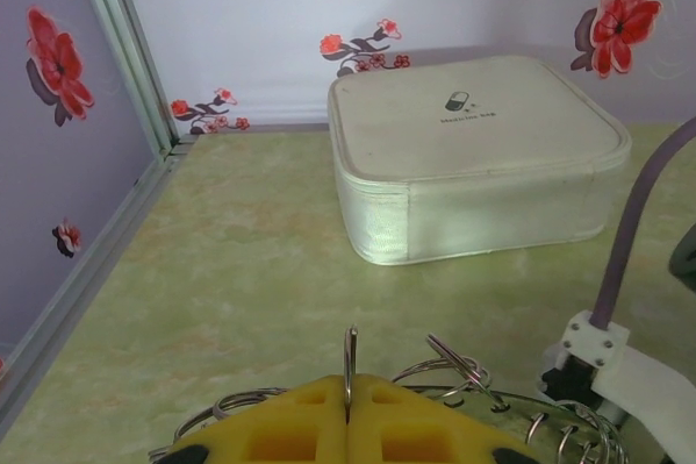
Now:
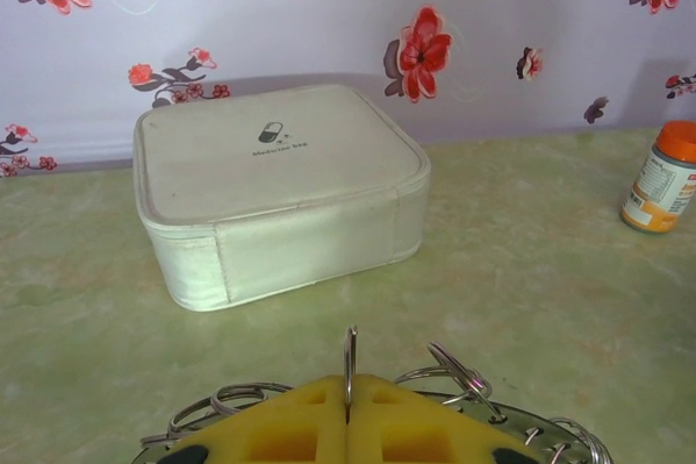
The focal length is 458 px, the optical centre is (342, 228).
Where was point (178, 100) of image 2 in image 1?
[361, 69]
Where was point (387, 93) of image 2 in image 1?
[573, 67]
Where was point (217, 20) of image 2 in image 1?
out of view
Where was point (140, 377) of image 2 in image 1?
[328, 314]
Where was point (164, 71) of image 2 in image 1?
[352, 41]
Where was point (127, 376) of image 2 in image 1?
[317, 311]
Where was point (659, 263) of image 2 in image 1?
out of view
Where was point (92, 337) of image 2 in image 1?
[286, 275]
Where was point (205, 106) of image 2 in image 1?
[391, 74]
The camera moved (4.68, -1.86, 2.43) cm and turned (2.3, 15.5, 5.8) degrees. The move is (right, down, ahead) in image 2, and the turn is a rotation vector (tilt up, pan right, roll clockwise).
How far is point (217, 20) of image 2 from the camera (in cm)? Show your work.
Same point in image 1: out of view, so can't triangulate
Estimated depth ≈ 52.0 cm
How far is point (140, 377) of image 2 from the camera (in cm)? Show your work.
Same point in image 1: (328, 314)
Lens distortion: small
Corrected for the turn = (328, 314) rotated by (-2.3, -15.5, -5.8) degrees = (210, 345)
Disparity in x = 210 - 140 = 70 px
Pixels from centre = 210 - 342 = -132 px
Depth = (focal length · move right - pixels from centre · move ahead) / disparity = (458 · 4.68 - (-132) · 2.43) / 70 = (2143.44 - (-320.76)) / 70 = 2464.2 / 70 = 35.2 cm
